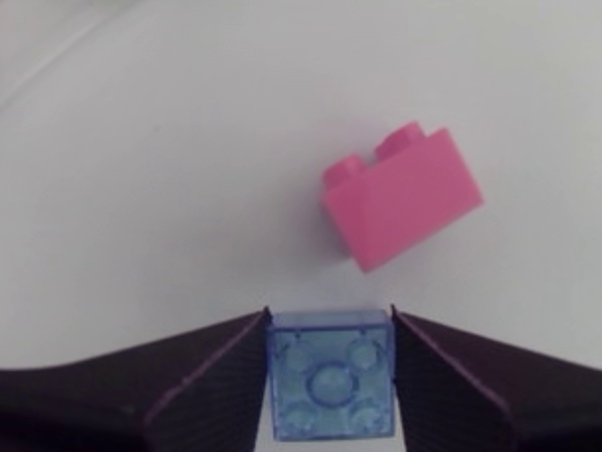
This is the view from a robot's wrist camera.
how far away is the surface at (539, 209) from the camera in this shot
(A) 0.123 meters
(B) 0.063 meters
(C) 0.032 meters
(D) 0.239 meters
A
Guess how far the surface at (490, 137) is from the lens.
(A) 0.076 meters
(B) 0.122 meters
B
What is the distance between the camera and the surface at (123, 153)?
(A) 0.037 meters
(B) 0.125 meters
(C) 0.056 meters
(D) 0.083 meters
B
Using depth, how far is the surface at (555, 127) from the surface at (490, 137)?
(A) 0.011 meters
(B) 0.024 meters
B
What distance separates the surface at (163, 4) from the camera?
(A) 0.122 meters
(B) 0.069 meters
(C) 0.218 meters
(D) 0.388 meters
A
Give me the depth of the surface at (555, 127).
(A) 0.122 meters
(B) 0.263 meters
A
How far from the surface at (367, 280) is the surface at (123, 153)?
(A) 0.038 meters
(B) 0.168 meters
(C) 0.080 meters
C
